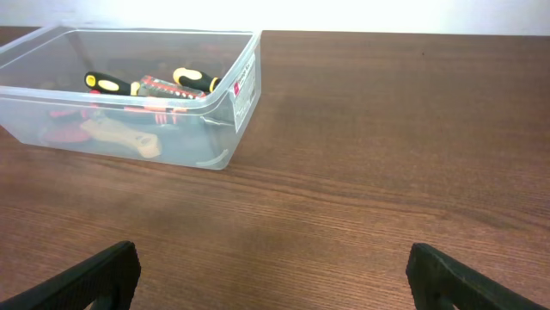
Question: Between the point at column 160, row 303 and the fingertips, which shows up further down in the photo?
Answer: The point at column 160, row 303

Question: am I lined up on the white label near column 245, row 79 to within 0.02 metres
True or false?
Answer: False

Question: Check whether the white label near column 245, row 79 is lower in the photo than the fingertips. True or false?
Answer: False

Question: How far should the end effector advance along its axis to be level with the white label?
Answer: 0.243 metres

